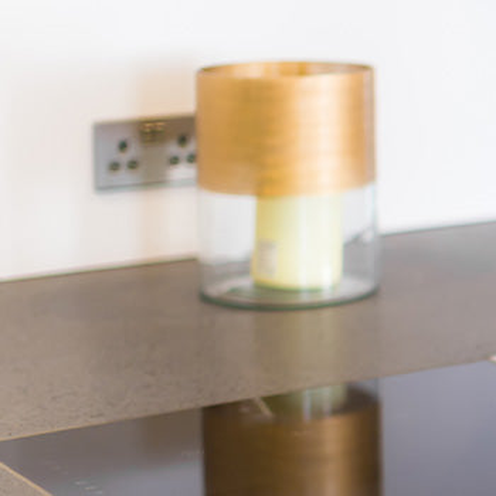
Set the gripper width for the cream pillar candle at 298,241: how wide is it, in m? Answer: Something like 0.106 m.
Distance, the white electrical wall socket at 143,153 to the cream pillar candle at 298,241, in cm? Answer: That's roughly 34.5 cm.
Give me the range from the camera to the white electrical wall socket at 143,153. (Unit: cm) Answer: The depth is 279.4 cm.
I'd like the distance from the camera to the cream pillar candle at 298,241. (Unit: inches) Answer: That's 100.9 in.
